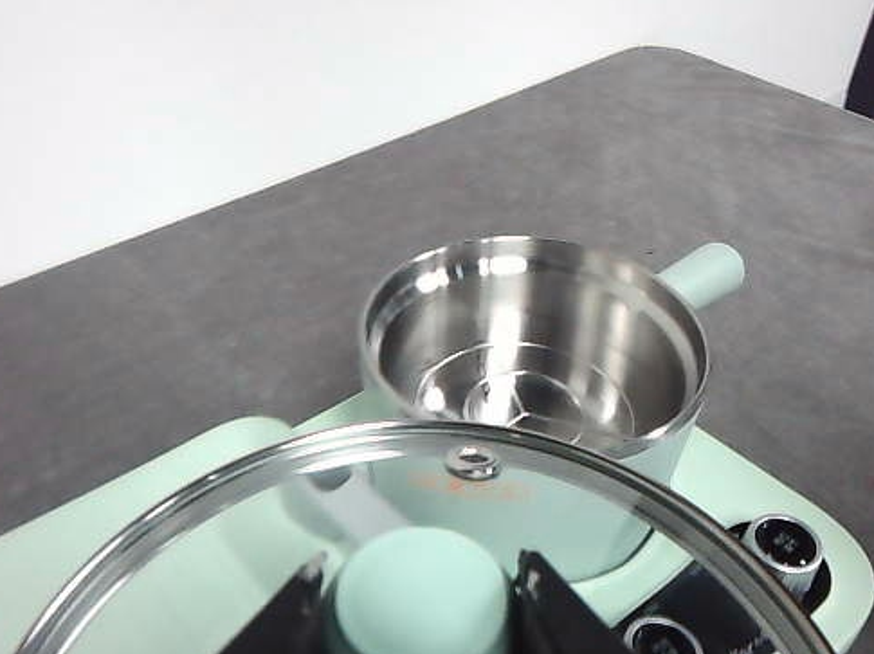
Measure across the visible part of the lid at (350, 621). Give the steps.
True size ≈ 15.1 cm
Edge pixels: (34, 625), (809, 617)
Size in pixels = √((809 − 34)² + (625 − 617)²) = 775 px
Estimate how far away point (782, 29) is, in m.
1.196
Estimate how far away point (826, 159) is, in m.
0.785
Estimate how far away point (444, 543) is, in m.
0.127
